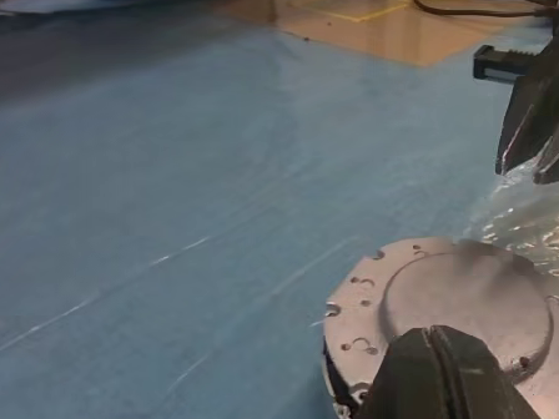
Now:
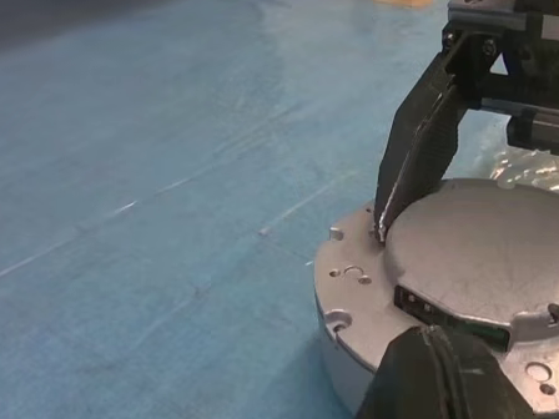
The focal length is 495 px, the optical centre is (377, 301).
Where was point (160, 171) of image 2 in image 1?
[184, 228]
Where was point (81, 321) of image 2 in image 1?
[117, 371]
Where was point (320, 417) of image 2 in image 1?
out of view
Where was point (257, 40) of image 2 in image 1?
[274, 95]
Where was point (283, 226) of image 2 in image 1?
[293, 289]
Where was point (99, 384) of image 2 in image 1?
out of view
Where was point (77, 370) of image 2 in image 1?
[115, 417]
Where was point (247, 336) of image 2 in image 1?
[260, 393]
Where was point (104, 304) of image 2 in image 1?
[136, 357]
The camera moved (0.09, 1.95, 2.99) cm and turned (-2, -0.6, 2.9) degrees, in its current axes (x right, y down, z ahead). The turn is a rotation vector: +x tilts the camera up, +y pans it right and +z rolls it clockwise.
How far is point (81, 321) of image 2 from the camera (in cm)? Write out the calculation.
In image 1: (117, 371)
Lens distortion: small
Without the rotation = (117, 371) rotated by (2, 0.6, -2.9) degrees = (128, 366)
Shift in x = 128 - 81 = 47 px
Pixels from centre = 128 - 377 = -249 px
Depth = (focal length * move right - pixels from centre * move ahead) / shift = (495 * 0.09 - (-249) * 2.99) / 47 = (44.55 - (-744.51)) / 47 = 789.06 / 47 = 16.8 cm
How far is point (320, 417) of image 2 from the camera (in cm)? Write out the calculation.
In image 1: out of view, so can't triangulate
Depth by eye: about 13.9 cm
